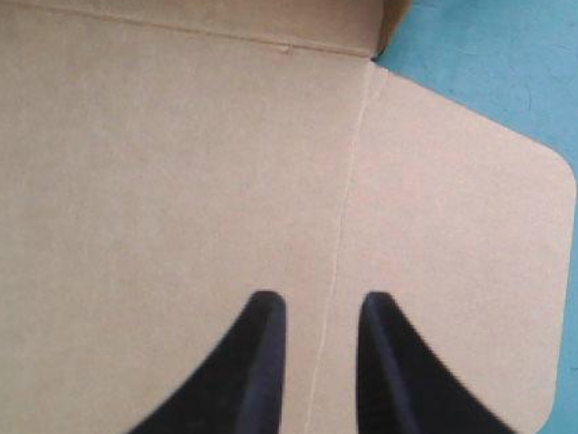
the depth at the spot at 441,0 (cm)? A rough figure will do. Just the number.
30
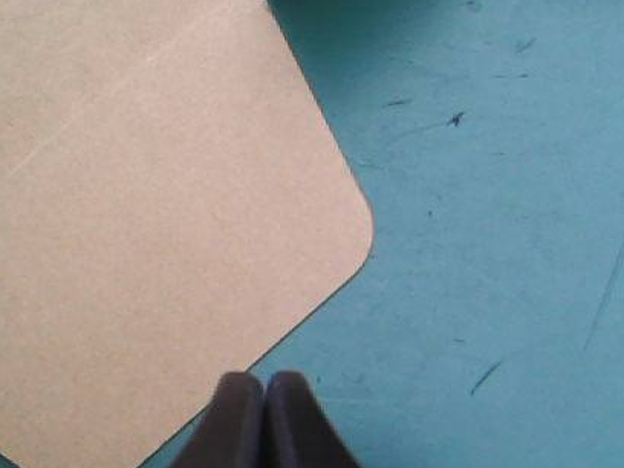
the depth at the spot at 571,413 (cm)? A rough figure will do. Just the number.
21
